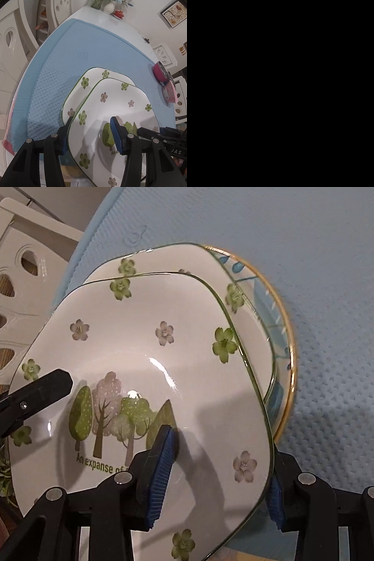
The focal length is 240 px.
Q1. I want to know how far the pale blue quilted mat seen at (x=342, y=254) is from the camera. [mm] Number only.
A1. 138

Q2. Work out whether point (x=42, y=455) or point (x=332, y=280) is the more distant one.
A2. point (x=42, y=455)

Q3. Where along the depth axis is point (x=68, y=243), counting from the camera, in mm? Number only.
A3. 353

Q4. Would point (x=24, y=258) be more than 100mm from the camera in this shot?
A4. Yes.

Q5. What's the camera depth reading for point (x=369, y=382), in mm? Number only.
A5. 120

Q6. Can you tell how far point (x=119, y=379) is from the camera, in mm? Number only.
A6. 158

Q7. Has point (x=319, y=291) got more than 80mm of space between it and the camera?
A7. Yes.

